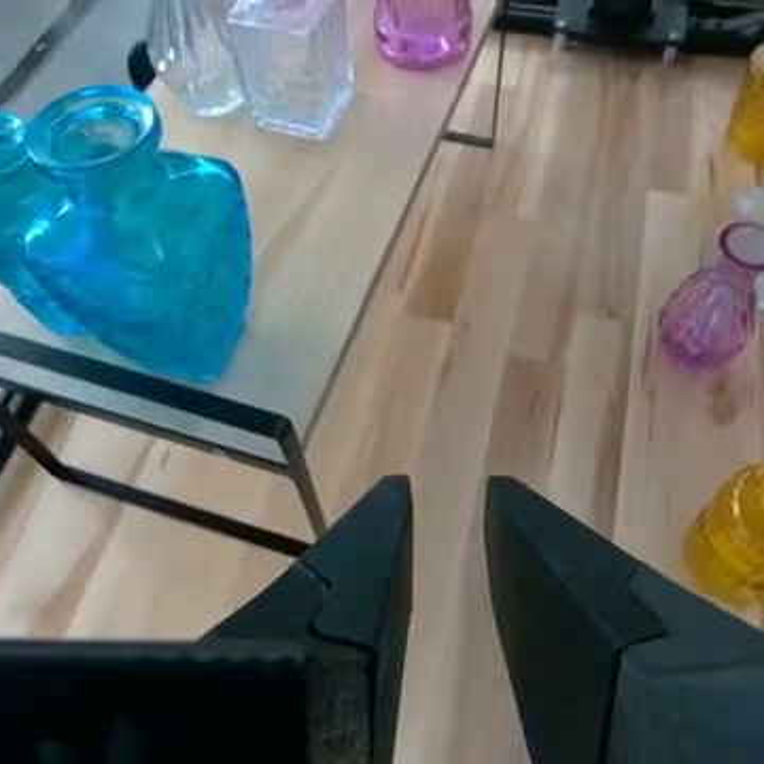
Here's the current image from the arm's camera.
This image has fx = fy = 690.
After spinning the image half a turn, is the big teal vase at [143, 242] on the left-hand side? No
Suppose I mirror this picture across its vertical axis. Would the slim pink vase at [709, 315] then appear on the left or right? Left
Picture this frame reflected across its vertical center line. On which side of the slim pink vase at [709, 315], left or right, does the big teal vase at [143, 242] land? Right
